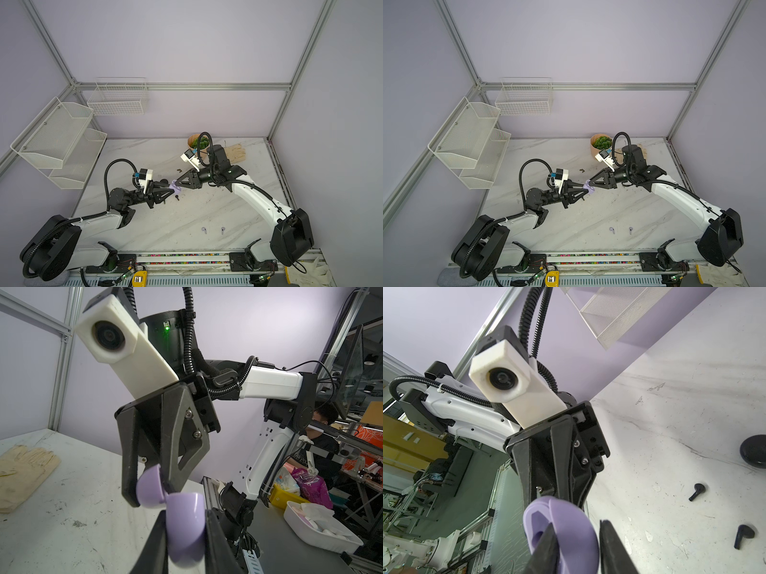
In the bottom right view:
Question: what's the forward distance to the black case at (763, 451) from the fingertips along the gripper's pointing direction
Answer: 14.6 cm.

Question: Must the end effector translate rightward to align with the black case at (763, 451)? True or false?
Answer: True.

